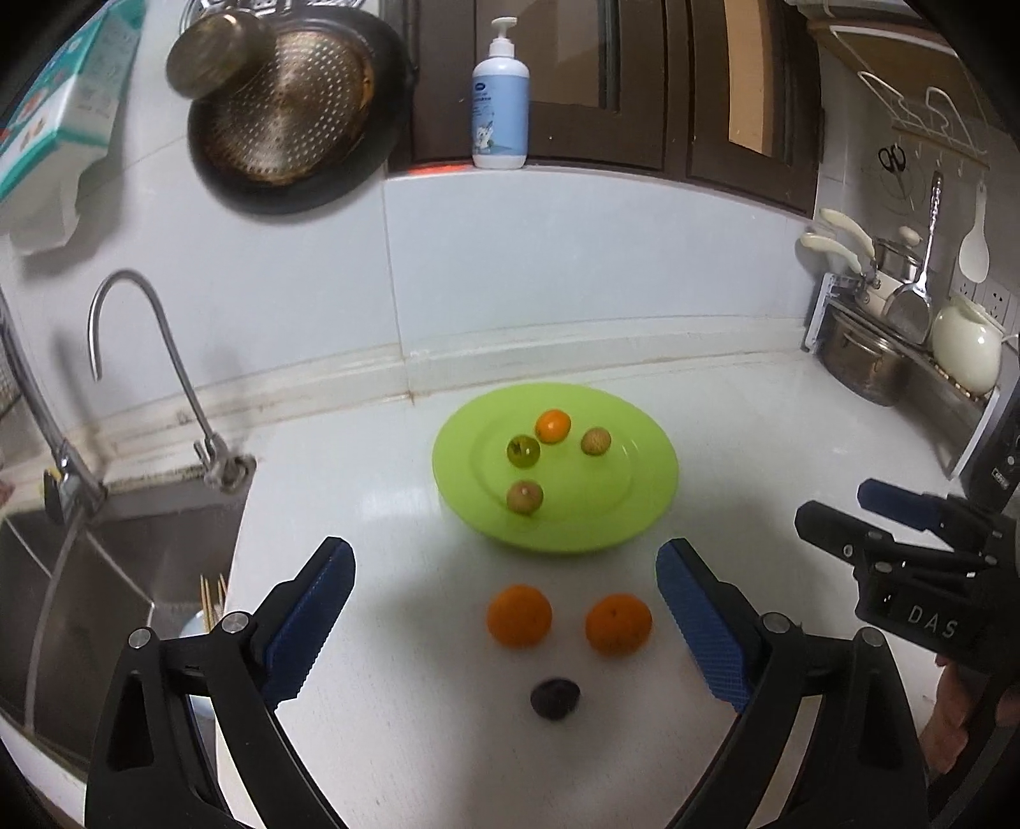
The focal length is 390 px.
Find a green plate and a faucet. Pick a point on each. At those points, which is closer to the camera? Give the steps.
Green plate: pixel (638, 511), depth ≈ 28.7 cm
Faucet: pixel (174, 356), depth ≈ 25.1 cm
Compare the depths: 25.1 < 28.7
Closer: faucet
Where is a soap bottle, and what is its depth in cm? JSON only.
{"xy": [501, 96], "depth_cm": 27.7}
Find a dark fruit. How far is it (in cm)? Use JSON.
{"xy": [555, 699], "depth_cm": 17.4}
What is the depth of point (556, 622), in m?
0.232
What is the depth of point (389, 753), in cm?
15.9
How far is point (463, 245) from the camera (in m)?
0.366
